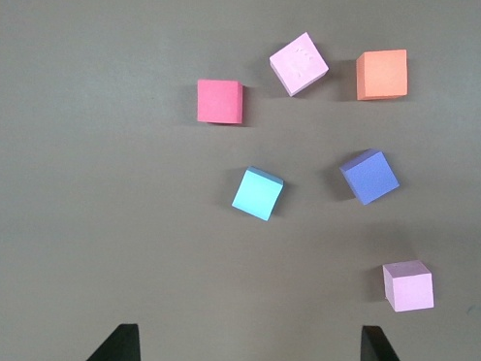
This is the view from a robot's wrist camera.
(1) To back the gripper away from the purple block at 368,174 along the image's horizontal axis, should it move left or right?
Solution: Left
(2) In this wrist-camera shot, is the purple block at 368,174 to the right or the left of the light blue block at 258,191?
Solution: Right
